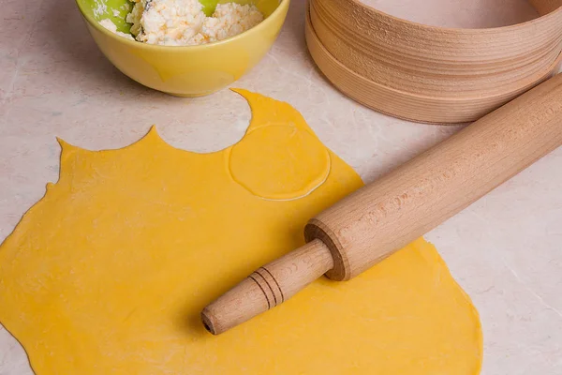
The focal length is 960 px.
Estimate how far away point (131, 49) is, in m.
0.70
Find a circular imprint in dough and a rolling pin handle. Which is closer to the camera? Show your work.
Circular imprint in dough: pixel (279, 162), depth ~ 73.5 cm
Rolling pin handle: pixel (268, 287), depth ~ 62.5 cm
Comparison: 62.5 < 73.5
Answer: rolling pin handle
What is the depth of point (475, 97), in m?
0.74
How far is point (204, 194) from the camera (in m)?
0.71
